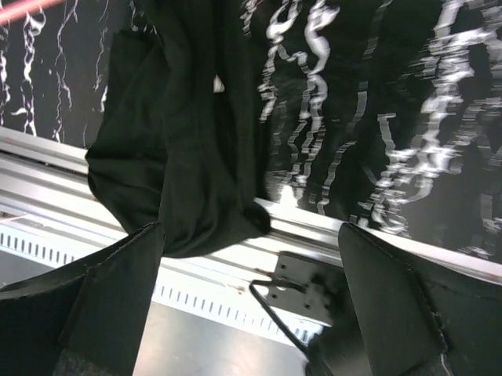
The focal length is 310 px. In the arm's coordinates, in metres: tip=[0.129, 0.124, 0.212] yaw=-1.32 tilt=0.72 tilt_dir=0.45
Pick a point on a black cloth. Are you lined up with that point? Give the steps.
Black cloth: pixel (171, 157)
Spot straight below the gripper: (284, 179)
Offset right in the picture ≈ -0.123 m
Offset up in the picture ≈ 0.026 m
Picture right, in the arm's axes = (cos(yaw), sin(yaw)) = (cos(-1.32), sin(-1.32)) = (0.248, -0.969)
Picture up, in the arm's axes = (-sin(yaw), cos(yaw)) = (0.969, 0.248)
Move = offset right * picture right + offset up * picture up = -0.123 * (0.248, -0.969) + 0.026 * (0.969, 0.248) = (-0.005, 0.126) m
Goal = tip + move = (0.129, 0.124) + (-0.005, 0.126) = (0.124, 0.250) m
Distance to move = sqrt((-0.005)^2 + 0.126^2) = 0.126 m
Lined up (within 0.02 m)? 0.126 >= 0.02, so no
